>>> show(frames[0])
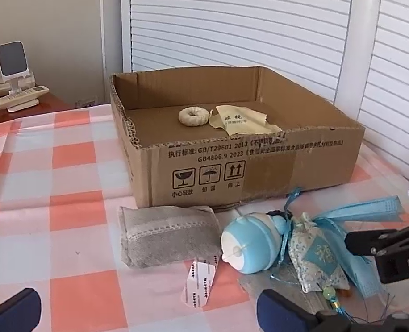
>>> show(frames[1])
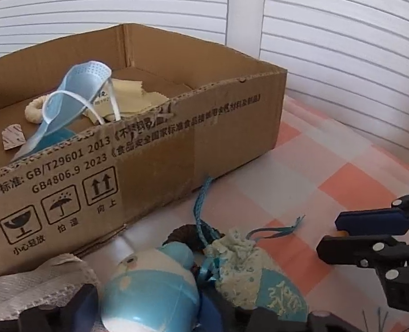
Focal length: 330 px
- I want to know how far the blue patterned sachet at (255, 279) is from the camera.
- It's 143 mm away.
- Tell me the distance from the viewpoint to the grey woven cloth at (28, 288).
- 140 mm from the camera.
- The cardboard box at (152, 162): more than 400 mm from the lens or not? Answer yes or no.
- No
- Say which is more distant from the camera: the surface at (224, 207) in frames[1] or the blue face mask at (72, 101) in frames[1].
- Looks like the surface at (224, 207) in frames[1].
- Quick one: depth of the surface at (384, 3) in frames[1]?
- Depth: 343 mm.
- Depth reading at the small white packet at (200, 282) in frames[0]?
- I'd estimate 247 mm.
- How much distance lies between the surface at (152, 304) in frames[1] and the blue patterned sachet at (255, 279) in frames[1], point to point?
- The distance is about 50 mm.
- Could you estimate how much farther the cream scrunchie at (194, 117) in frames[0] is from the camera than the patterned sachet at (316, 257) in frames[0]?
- That's about 213 mm.
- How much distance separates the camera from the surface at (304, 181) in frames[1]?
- Maybe 266 mm.
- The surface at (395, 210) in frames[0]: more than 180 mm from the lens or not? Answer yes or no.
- Yes
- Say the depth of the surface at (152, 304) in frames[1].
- It's roughly 119 mm from the lens.
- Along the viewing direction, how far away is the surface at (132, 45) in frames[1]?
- Estimated at 403 mm.
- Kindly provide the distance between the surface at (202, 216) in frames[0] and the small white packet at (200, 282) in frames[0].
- approx 60 mm
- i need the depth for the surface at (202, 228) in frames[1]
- 197 mm or so.
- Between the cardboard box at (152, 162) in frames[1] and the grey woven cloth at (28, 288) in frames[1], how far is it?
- About 99 mm, straight-line.
